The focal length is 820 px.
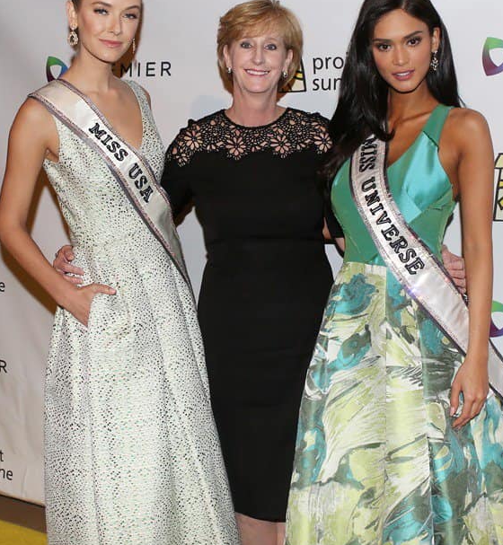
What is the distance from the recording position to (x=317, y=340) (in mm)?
1800

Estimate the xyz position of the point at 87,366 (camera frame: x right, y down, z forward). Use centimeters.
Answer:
(-36, 21, 182)

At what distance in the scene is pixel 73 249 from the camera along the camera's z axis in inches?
77.2

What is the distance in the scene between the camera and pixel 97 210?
1.81 meters

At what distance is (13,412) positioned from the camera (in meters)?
2.96

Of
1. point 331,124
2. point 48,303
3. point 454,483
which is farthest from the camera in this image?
point 48,303

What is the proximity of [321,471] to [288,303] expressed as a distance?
0.40m

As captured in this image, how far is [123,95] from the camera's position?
6.31ft

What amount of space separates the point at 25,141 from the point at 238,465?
2.96 ft

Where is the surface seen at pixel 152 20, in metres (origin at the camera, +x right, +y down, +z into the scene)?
(-0.30, -0.76, 2.47)

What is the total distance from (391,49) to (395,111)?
0.16 metres

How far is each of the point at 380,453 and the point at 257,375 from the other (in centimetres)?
37

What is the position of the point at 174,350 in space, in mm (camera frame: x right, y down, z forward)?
(-173, 176, 1859)

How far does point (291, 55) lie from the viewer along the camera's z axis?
1.94m

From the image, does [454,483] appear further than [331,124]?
No

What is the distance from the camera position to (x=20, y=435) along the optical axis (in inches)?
116

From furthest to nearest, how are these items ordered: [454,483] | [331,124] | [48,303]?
[48,303], [331,124], [454,483]

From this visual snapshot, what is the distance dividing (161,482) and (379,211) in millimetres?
754

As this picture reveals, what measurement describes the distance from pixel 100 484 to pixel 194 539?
25cm

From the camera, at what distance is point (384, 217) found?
1713mm

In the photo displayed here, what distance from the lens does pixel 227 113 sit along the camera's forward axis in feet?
6.56

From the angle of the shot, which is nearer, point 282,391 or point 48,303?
point 282,391

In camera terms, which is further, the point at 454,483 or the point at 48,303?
the point at 48,303
